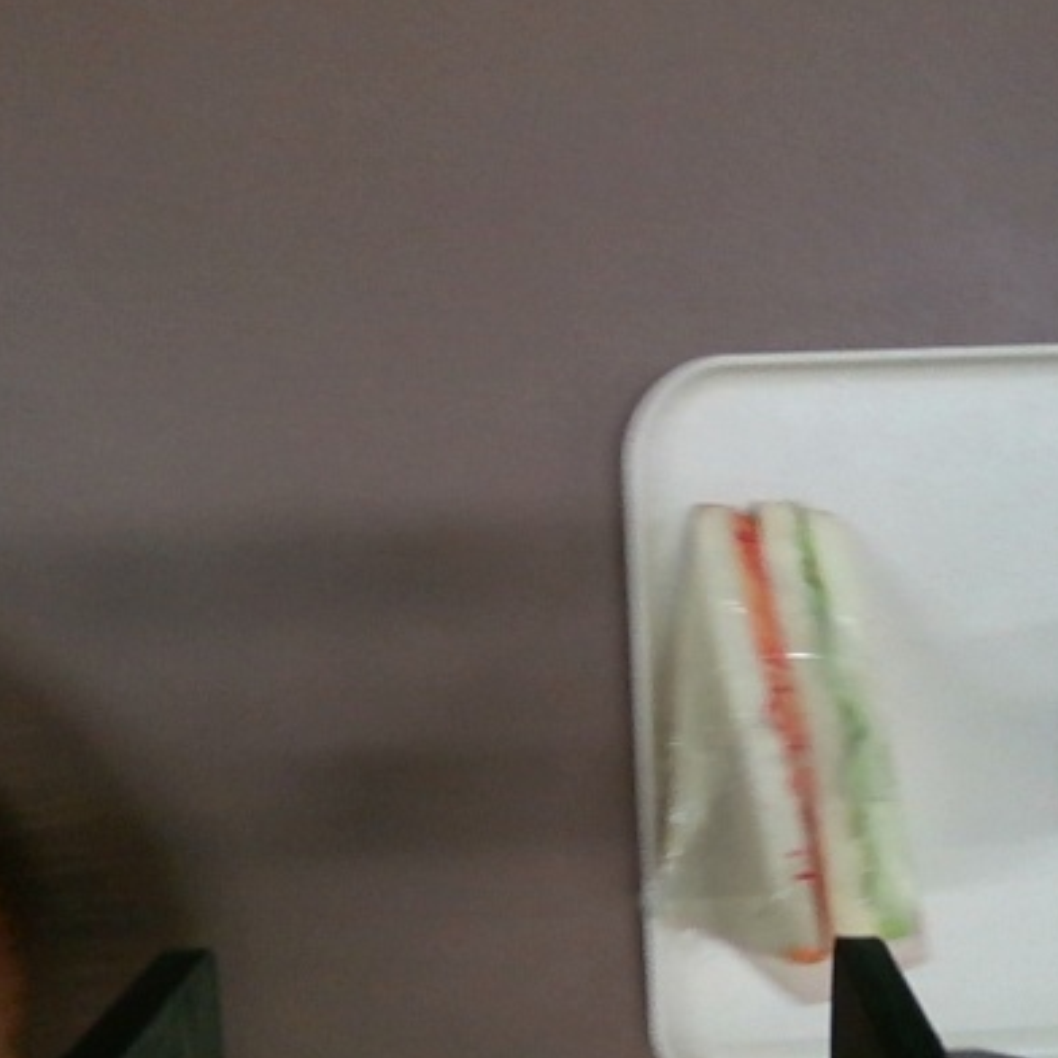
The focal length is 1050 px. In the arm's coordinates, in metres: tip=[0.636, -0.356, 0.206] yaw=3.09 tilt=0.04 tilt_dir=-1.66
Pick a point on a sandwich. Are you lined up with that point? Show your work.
Sandwich: at (789, 738)
Spot straight below the gripper: (633, 684)
Error right in the picture ~ 0.047 m
Error up in the picture ~ -0.005 m
Picture right, in the arm's axes = (cos(yaw), sin(yaw)) = (cos(3.09), sin(3.09)) = (-0.999, 0.052)
Picture up, in the arm's axes = (-sin(yaw), cos(yaw)) = (-0.052, -0.999)
Move = error right * picture right + error up * picture up = 0.047 * (-0.999, 0.052) + (-0.005) * (-0.052, -0.999) = (-0.047, 0.007) m
Target = tip + move = (0.636, -0.356) + (-0.047, 0.007) = (0.589, -0.349) m
Distance to move = sqrt((-0.047)**2 + 0.007**2) = 0.048 m
Lined up (within 0.02 m)? 0.048 >= 0.02, so no
